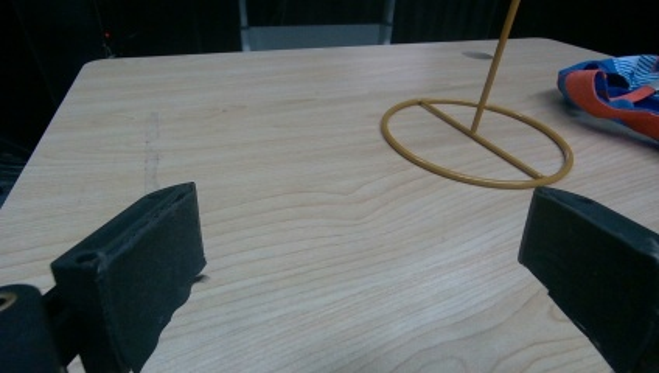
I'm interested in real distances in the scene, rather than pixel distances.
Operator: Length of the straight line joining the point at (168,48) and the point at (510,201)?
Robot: 1.736m
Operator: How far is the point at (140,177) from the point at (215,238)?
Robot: 0.085m
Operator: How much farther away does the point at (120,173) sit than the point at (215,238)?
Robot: 0.046m
